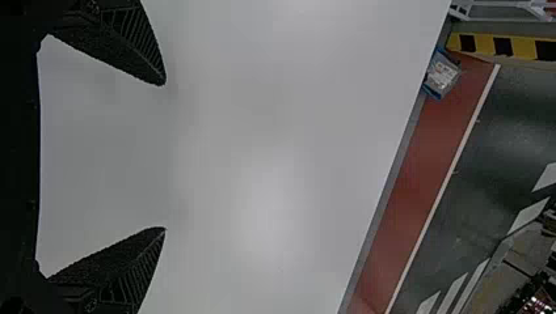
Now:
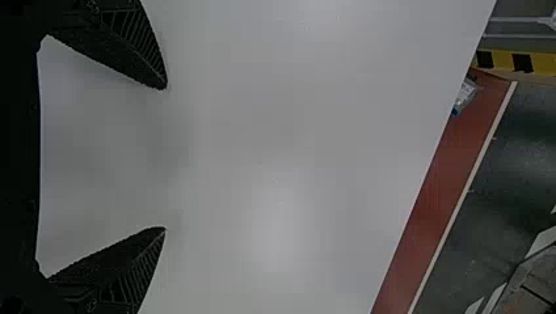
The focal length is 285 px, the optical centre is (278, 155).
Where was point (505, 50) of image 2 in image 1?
[487, 34]
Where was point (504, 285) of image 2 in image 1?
[487, 261]
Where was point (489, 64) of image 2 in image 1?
[472, 48]
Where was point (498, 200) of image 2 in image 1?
[482, 181]
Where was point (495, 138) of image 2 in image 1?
[478, 120]
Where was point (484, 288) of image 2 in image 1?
[468, 264]
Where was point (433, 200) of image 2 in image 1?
[418, 182]
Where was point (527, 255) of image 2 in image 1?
[509, 232]
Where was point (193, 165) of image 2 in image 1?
[167, 158]
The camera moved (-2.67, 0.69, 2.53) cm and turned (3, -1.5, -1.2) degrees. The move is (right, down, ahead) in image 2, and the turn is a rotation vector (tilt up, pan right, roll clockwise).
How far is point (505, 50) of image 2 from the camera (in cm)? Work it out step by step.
Same point in image 1: (487, 34)
Lens distortion: small
Without the rotation = (487, 34) rotated by (-3, 1.5, 1.2) degrees = (497, 53)
Disparity in x = 497 − 505 = -8 px, too small to triangulate
Depth by eye ≈ 156.7 cm
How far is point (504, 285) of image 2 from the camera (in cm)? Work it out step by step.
Same point in image 1: (487, 261)
Lens distortion: small
Without the rotation = (487, 261) rotated by (-3, 1.5, 1.2) degrees = (501, 285)
Disparity in x = 501 − 504 = -3 px, too small to triangulate
Depth by eye ≈ 517.0 cm
